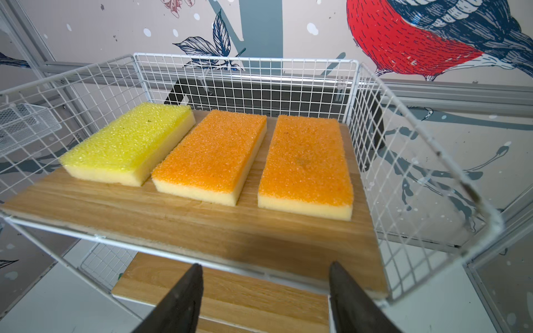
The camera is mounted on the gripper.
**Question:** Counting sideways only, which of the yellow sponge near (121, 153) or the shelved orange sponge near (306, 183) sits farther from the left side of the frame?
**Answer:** the shelved orange sponge

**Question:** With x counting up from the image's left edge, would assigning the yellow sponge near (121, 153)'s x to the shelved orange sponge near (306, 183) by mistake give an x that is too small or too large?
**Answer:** too small

